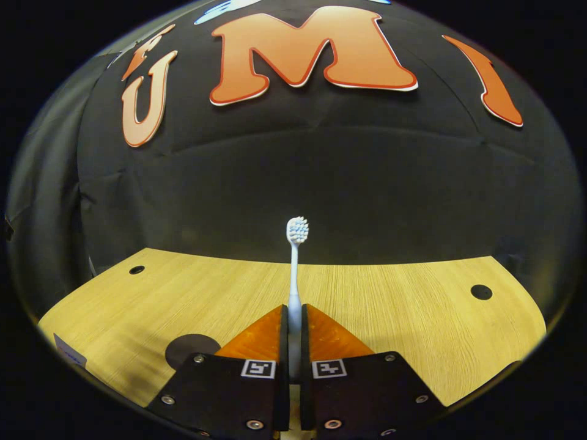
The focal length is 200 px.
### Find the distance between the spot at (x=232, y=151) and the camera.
It's about 31 centimeters away.

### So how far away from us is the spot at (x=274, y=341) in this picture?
I'd say 9 centimeters.

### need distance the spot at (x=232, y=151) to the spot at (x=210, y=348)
About 35 centimeters.

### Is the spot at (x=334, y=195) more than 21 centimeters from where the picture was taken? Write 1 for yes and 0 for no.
1

